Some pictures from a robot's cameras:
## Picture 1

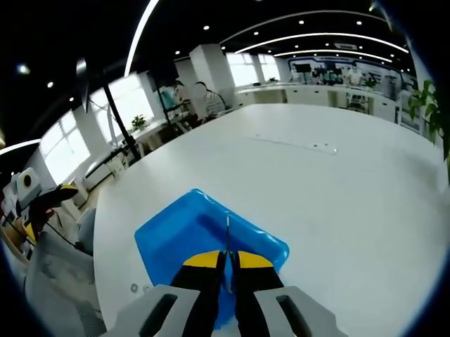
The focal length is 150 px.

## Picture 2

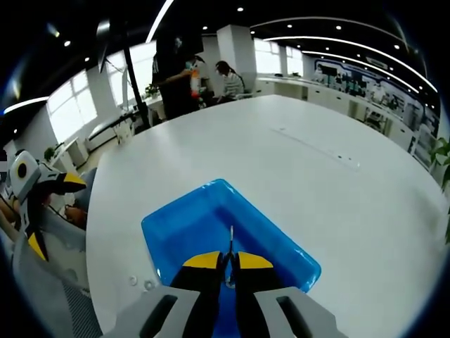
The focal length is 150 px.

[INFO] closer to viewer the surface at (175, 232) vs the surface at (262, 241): surface at (262, 241)
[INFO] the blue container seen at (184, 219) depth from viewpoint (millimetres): 192
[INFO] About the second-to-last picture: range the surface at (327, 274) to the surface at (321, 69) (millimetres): 5781
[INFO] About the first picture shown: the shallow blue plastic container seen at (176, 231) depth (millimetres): 219
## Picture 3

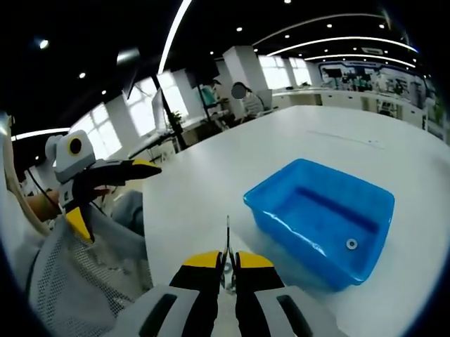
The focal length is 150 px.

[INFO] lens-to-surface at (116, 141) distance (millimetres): 3277
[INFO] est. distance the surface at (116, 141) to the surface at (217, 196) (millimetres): 4454
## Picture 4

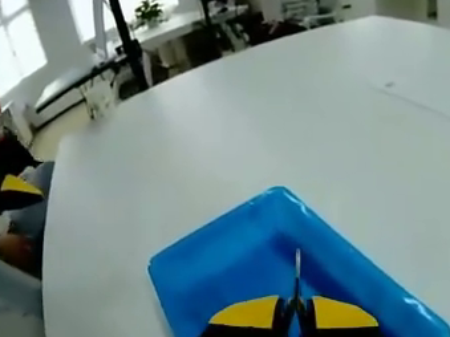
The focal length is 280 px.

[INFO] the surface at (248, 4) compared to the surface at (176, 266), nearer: surface at (176, 266)
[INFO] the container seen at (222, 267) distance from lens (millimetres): 224
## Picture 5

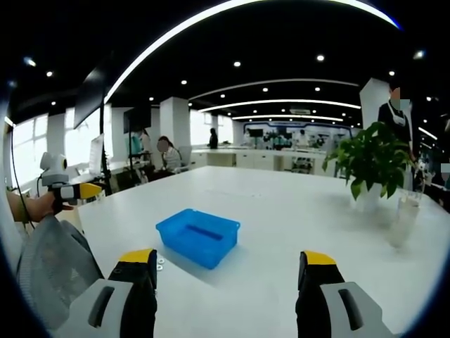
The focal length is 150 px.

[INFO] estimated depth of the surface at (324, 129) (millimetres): 4482
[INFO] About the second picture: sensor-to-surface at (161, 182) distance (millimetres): 292
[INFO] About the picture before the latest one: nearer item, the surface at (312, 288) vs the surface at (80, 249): surface at (312, 288)
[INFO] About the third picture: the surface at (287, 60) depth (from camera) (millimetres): 4359
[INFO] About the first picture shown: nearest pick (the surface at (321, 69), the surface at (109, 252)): surface at (109, 252)
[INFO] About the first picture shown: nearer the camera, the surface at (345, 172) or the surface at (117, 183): surface at (345, 172)
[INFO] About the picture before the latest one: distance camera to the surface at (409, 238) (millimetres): 193
